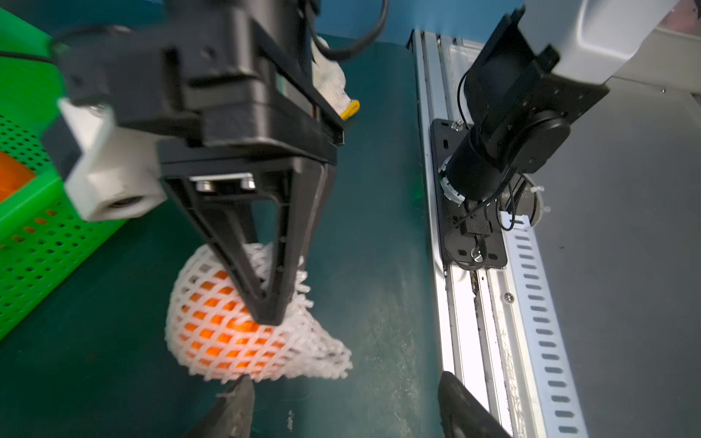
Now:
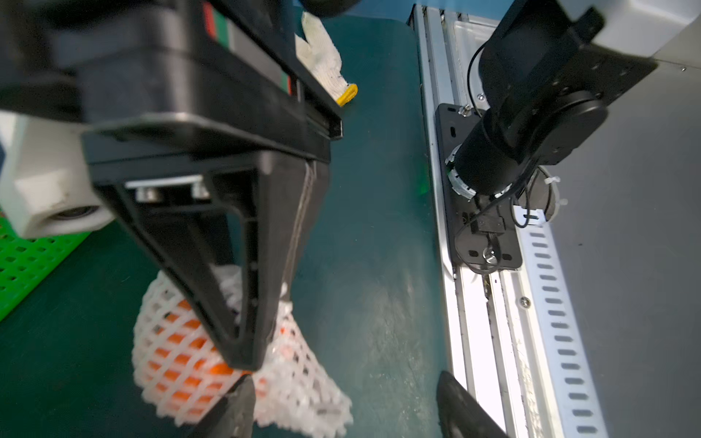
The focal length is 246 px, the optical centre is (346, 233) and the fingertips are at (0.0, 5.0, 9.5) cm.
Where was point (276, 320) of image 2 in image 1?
[294, 285]
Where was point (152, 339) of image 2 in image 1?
[190, 305]
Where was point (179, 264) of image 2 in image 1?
[223, 240]
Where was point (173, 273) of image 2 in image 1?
[218, 247]
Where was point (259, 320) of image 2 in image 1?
[283, 283]
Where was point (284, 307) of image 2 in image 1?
[301, 275]
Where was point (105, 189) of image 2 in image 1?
[173, 182]
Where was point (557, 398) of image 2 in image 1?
[537, 385]
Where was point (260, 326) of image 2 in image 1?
[284, 288]
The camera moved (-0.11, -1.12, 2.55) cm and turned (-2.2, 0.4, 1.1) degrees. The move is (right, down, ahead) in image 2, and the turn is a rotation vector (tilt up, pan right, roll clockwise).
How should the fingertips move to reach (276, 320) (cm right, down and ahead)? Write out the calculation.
In image 1: (294, 285)
Lens distortion: small
Without the rotation = (294, 285) rotated by (2.2, -0.4, -1.1) degrees = (294, 276)
Disparity in y = 276 - 320 = -44 px
Pixels from centre = 276 - 233 = 43 px
Depth = (focal length × move down - pixels from centre × move ahead) / disparity = (246 × (-1.12) - 43 × 2.55) / (-44) = (-275.52 - 109.65) / (-44) = -385.17 / (-44) = 8.8 cm
Right of the camera ≈ -2.5 cm
Down from the camera ≈ 2.9 cm
Offset = (right, down, depth) - fingertips = (-2.5, 2.9, 8.8) - (0.0, 5.0, 9.5) = (-2.5, -2.1, -0.7) cm
Between the fingers? no
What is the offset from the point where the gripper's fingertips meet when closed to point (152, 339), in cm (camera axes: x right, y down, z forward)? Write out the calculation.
In image 1: (190, 305)
Lens distortion: small
Without the rotation = (190, 305) rotated by (2.2, -0.4, -1.1) degrees = (191, 298)
Disparity in y = 298 - 339 = -41 px
Pixels from centre = 298 - 233 = 65 px
Depth = (focal length × move down - pixels from centre × move ahead) / disparity = (246 × (-1.12) - 65 × 2.55) / (-41) = (-275.52 - 165.75) / (-41) = -441.27 / (-41) = 10.8 cm
Right of the camera ≈ -8.6 cm
Down from the camera ≈ 4.3 cm
Offset = (right, down, depth) - fingertips = (-8.6, 4.3, 10.8) - (0.0, 5.0, 9.5) = (-8.6, -0.7, 1.3) cm
Between the fingers? no
